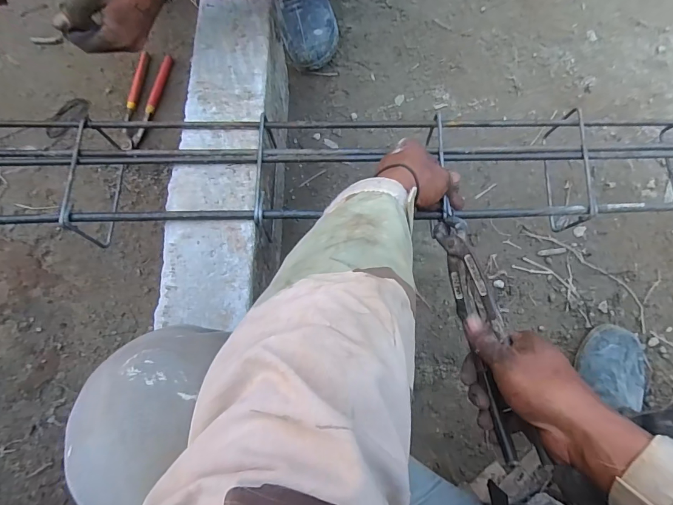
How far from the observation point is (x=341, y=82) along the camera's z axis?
737 millimetres

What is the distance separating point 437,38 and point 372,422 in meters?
0.78

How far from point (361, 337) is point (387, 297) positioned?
45 mm

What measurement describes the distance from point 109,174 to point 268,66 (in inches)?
14.25

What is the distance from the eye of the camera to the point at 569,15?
763mm

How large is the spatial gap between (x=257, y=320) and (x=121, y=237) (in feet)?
1.70

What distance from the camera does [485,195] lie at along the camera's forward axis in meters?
0.67

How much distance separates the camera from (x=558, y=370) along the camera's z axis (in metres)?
0.31

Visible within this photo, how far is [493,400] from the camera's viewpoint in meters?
0.35

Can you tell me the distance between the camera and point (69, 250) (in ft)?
2.04

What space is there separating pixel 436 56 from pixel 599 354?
0.58 meters

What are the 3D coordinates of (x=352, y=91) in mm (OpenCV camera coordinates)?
(31, -300, 732)

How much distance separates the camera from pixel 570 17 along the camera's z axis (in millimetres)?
763

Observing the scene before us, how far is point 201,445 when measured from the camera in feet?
0.55

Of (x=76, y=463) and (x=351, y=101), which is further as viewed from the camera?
(x=351, y=101)

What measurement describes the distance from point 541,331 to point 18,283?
0.81 metres

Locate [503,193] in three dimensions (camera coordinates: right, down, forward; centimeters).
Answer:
(28.9, -10.2, 67.9)

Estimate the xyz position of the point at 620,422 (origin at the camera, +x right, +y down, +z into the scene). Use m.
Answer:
(0.201, 0.120, 0.276)

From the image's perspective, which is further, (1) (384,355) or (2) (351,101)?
(2) (351,101)

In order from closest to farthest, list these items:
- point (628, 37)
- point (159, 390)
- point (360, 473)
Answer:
point (360, 473), point (159, 390), point (628, 37)

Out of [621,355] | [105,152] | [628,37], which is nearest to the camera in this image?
[105,152]

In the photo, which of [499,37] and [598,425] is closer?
[598,425]

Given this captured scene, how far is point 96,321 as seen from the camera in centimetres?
59.4
